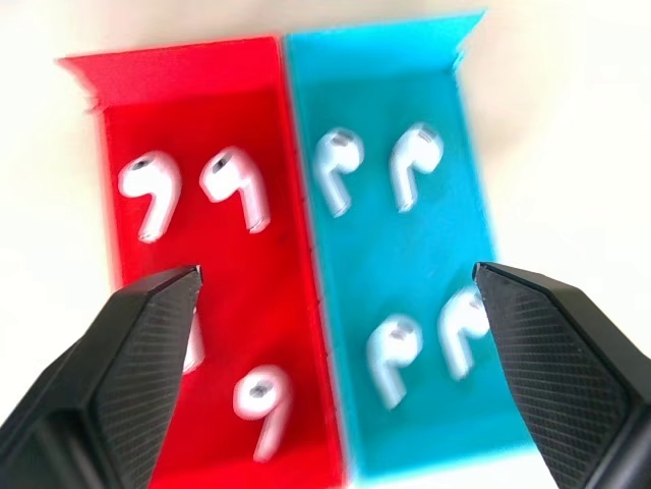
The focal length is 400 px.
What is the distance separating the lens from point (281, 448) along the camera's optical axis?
150 millimetres

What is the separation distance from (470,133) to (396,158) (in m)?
0.038

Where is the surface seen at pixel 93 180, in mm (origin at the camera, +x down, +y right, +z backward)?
(-27, -97, -172)

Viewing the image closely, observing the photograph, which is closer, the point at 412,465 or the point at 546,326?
the point at 546,326

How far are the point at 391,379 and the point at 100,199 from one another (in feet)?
0.467

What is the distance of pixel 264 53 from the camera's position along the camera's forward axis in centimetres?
16.2

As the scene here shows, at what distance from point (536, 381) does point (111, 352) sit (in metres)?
0.076

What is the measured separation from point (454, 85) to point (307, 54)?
70 mm

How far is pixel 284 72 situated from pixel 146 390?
14.0 centimetres

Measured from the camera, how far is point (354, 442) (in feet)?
0.486

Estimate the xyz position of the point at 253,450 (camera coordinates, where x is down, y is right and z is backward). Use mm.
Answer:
(77, -24, -148)

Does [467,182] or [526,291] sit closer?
[526,291]

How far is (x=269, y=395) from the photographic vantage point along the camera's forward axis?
0.488 feet

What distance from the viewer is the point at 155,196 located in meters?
0.165

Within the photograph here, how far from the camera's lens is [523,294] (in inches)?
3.16

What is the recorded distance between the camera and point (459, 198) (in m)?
0.176

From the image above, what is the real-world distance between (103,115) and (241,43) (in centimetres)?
7.0

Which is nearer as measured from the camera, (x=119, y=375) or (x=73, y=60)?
(x=119, y=375)

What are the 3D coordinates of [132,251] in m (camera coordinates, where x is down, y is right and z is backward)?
(0.004, -0.077, -0.166)

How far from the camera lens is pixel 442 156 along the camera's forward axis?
0.177m

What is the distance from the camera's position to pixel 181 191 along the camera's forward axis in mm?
169
